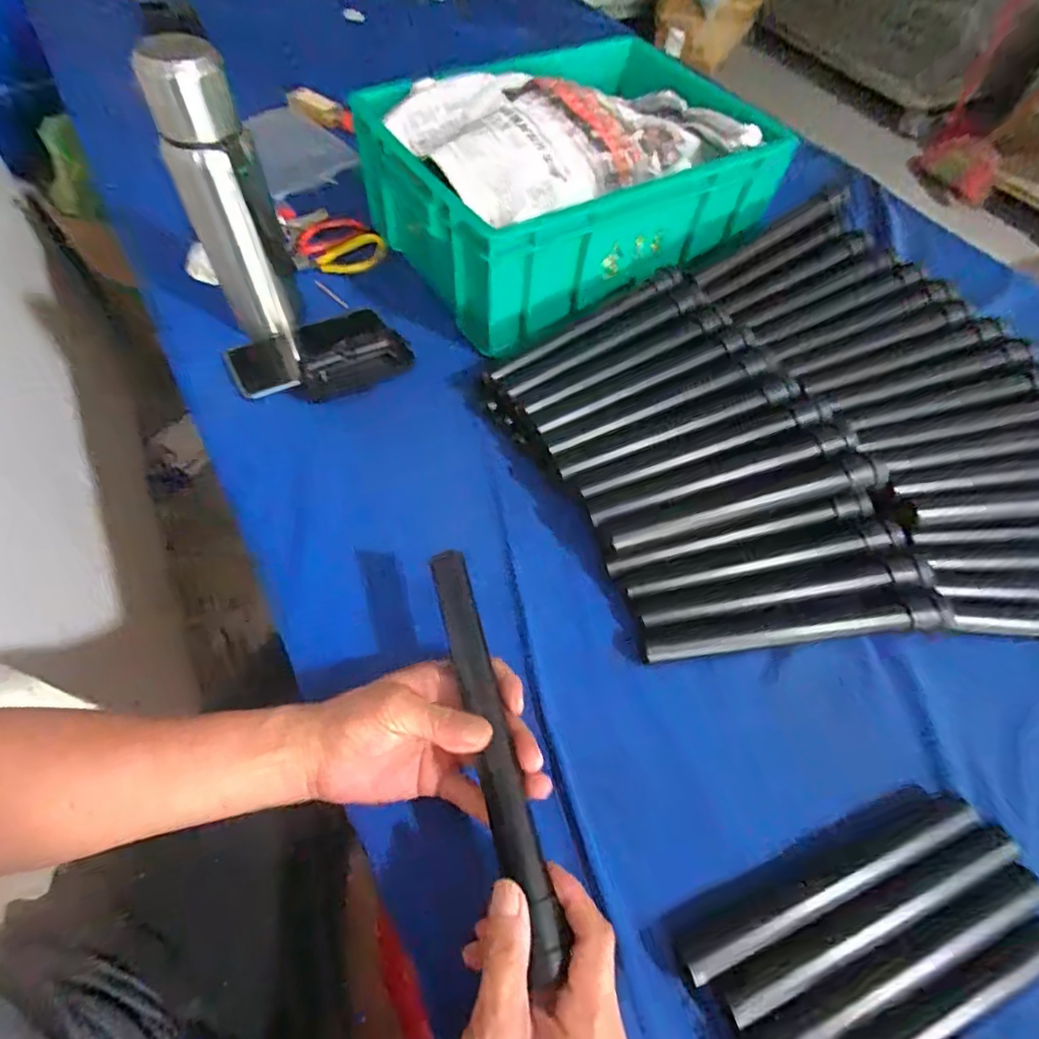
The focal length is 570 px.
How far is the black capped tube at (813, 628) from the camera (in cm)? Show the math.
Endpoints: (641, 640), (947, 605)
Physical size ≈ 24.3 cm
Size in pixels = √((947 - 641)² + (640 - 605)²) = 308 px
Depth = focal length × physical size / size in pixels = 570 × 24.3 / 308 = 45.0 cm
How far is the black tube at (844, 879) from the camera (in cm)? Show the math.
Endpoints: (680, 960), (958, 798)
Physical size ≈ 20.4 cm
Size in pixels = √((958 - 680)² + (960 - 798)²) = 322 px
Depth = focal length × physical size / size in pixels = 570 × 20.4 / 322 = 36.1 cm
